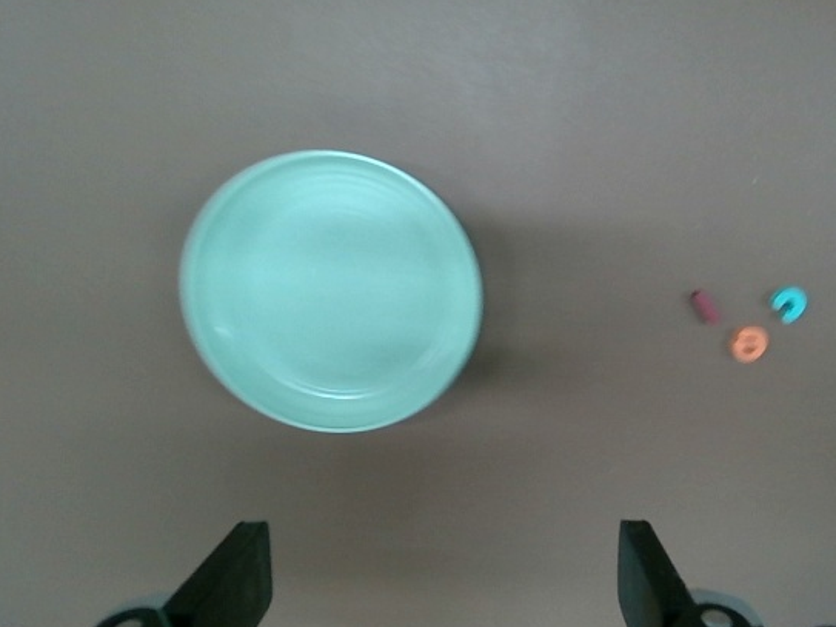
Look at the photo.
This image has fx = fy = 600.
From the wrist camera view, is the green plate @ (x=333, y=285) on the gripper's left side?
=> yes
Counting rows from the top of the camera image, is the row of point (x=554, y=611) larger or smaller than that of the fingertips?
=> larger
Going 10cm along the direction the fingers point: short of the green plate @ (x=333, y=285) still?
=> yes
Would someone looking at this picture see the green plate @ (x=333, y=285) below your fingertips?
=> no
